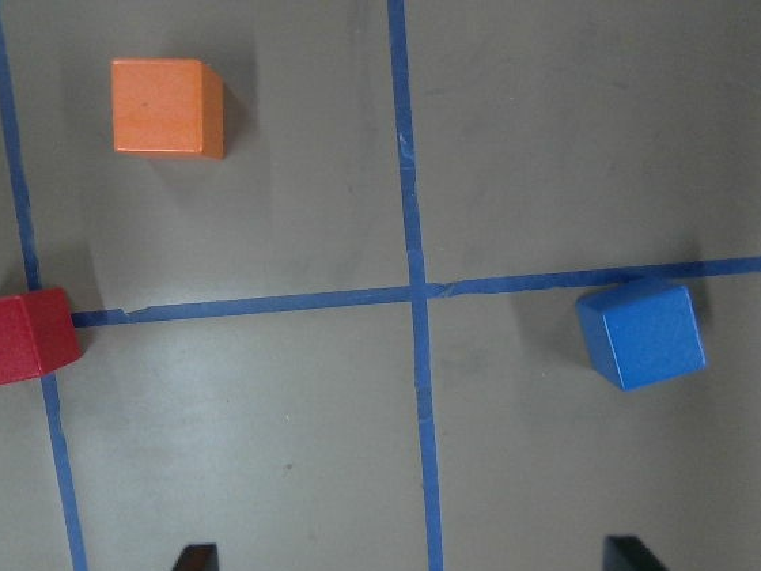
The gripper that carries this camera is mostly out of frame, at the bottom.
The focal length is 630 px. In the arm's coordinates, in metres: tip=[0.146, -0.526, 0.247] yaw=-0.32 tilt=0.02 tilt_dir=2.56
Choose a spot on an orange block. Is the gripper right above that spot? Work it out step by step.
Orange block: pixel (169, 101)
Going straight down, the gripper lands at: (390, 379)
Gap right in the image ~ -0.115 m
Gap up in the image ~ 0.163 m
Image right, in the arm's axes = (cos(yaw), sin(yaw)) = (cos(-0.32), sin(-0.32)) = (0.949, -0.315)
Image up, in the arm's axes = (-sin(yaw), cos(yaw)) = (0.315, 0.949)
Move = gap right * image right + gap up * image up = -0.115 * (0.949, -0.315) + 0.163 * (0.315, 0.949) = (-0.058, 0.191) m
New position = tip + move = (0.146, -0.526) + (-0.058, 0.191) = (0.088, -0.335) m
Distance to move = sqrt((-0.058)**2 + 0.191**2) = 0.200 m
Lined up (within 0.02 m)? 0.200 >= 0.02, so no
